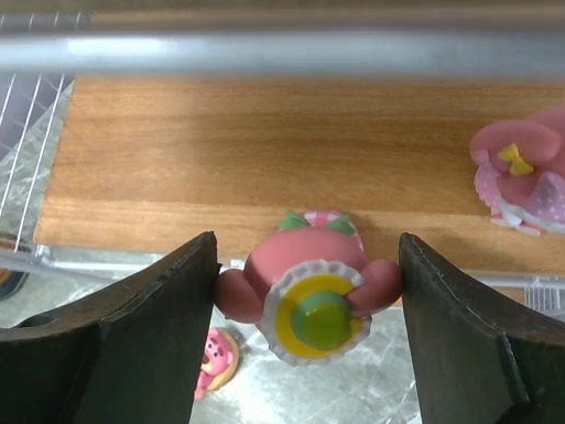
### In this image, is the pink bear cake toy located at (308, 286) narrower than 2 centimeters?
no

